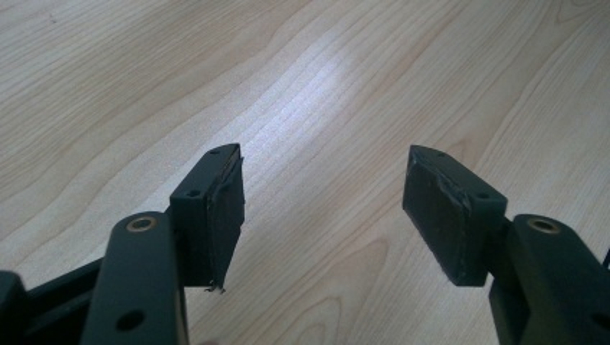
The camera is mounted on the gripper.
Give the range difference of the point at (420, 99) relative to the point at (97, 98).
A: 4.4 cm
B: 3.0 cm
B: 3.0 cm

Can you tell how far the point at (320, 187) is from the camera?
A: 31.2 cm
B: 16.1 cm
B: 16.1 cm

how much deeper in the frame is the point at (524, 81) than the point at (236, 88)
A: 5.9 cm
B: 10.3 cm
C: 3.3 cm
D: 18.1 cm
C: 3.3 cm

Can you measure the point at (97, 98) to the point at (156, 232)?
A: 1.3 cm
B: 2.7 cm
C: 5.8 cm
D: 12.4 cm
D: 12.4 cm

Could you work out the distance between the point at (236, 88) and the point at (320, 187)?
A: 4.9 cm
B: 7.2 cm
B: 7.2 cm

What distance separates the point at (156, 232) from the camera?
A: 3.3 cm
B: 15.6 cm
C: 34.0 cm
D: 7.1 cm
D: 7.1 cm

Let me know whether the point at (210, 282) is farther from the camera than 5 cm.
A: Yes
B: No
A: Yes

